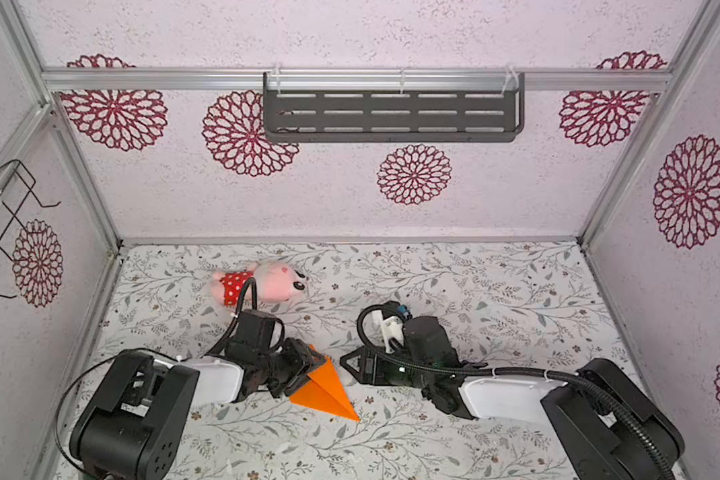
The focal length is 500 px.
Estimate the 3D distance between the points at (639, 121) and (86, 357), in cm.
124.9
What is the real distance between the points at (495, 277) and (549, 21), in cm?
52.9
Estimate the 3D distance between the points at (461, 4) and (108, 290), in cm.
95.1
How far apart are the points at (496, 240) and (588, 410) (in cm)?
80.2
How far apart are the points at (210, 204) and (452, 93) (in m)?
0.596
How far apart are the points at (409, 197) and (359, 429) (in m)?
0.565
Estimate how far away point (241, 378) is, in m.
0.731
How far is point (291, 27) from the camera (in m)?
0.894
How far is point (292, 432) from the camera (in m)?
0.927
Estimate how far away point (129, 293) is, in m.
1.146
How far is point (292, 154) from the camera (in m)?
1.109
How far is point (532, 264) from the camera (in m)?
1.197
